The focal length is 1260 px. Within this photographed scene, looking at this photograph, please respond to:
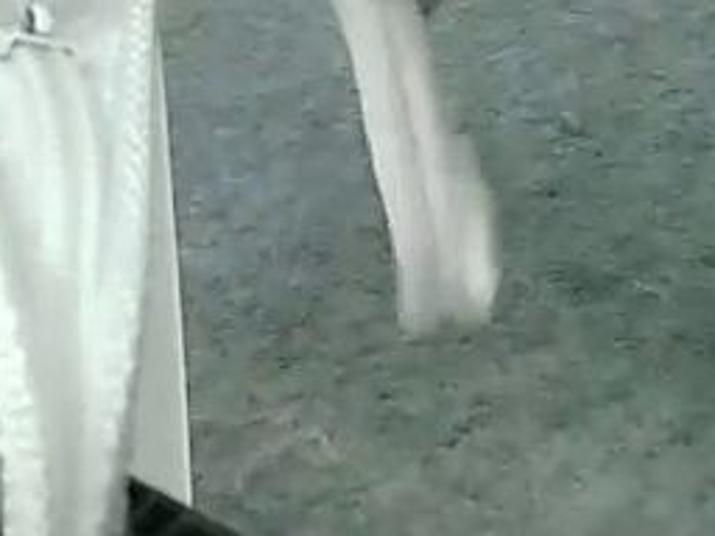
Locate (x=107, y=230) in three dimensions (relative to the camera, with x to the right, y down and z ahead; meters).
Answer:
(-0.025, -0.004, 0.122)

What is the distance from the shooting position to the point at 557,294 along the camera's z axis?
388 millimetres

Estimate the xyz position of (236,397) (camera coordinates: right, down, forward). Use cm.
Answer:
(-3.7, 4.0, 38.4)

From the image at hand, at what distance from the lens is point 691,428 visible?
34.6 centimetres

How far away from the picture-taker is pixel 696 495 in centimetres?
33.1

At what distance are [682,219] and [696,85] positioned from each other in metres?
0.064

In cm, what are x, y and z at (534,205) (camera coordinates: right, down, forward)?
(5.5, -2.0, 41.7)

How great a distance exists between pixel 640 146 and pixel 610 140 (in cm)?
1.0

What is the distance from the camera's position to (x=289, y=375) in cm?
38.8

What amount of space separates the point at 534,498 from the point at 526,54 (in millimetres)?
190

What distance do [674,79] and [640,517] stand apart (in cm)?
17.5

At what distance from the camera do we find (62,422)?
117 mm

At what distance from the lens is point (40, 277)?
12.0 cm

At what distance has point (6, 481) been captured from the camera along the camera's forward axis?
11.5 cm

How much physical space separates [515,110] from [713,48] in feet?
0.222

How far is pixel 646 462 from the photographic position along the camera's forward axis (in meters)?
0.340

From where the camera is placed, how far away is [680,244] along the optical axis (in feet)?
1.291

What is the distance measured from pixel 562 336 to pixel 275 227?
0.110 m
